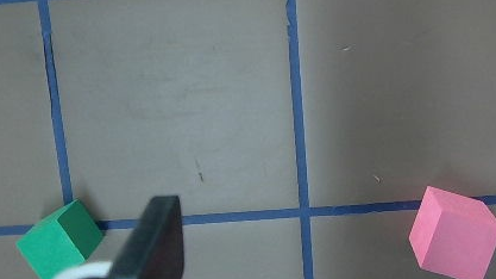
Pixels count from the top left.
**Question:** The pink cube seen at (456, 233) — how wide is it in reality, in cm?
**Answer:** Roughly 7.9 cm.

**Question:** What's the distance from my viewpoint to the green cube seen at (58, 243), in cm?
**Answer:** It's about 51.8 cm away.

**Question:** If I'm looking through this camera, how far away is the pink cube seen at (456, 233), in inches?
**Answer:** It's 19.6 in away.

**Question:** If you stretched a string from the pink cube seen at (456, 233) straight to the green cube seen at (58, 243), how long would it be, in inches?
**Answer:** The distance is about 14.4 in.

